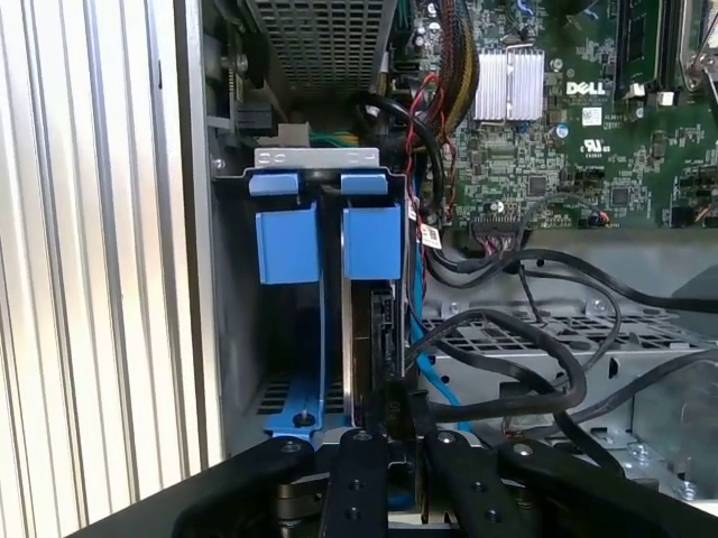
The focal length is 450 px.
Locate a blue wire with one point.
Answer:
[426,364]

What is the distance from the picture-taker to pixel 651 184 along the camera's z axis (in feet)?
1.018

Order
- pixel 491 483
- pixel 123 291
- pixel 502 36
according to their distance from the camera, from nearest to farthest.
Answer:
pixel 491 483 → pixel 502 36 → pixel 123 291

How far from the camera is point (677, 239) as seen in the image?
1.072 ft

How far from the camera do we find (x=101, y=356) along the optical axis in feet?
1.034

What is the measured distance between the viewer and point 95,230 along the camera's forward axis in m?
0.310

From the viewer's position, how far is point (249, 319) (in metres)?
0.213

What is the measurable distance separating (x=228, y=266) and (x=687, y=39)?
1.101ft

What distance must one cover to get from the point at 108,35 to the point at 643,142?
14.79 inches

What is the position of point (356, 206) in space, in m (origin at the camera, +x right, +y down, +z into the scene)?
(-0.001, -0.025, 0.164)

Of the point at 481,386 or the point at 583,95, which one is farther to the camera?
the point at 583,95

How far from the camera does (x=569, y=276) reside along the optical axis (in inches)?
12.89

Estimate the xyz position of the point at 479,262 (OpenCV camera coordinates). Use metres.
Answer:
(0.083, -0.008, 0.304)

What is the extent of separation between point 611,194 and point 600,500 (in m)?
0.281

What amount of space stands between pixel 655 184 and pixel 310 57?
25.7 centimetres

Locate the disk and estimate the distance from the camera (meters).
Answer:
(377, 336), 0.171 meters

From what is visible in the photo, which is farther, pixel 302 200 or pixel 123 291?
pixel 123 291

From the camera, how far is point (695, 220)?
0.307m

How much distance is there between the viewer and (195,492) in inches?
3.35
